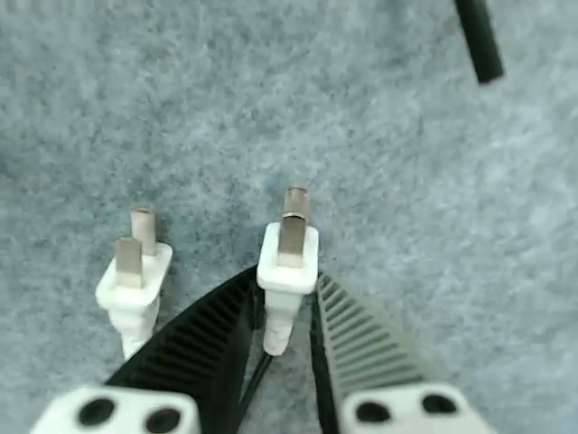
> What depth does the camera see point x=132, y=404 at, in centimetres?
7.3 cm.
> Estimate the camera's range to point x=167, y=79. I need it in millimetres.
125 mm.
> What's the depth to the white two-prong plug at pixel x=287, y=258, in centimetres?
11.2 cm.
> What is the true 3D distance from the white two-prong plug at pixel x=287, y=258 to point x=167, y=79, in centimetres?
6.6 cm.
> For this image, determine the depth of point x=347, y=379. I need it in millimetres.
83 mm.
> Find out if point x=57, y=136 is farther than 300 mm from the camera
No.
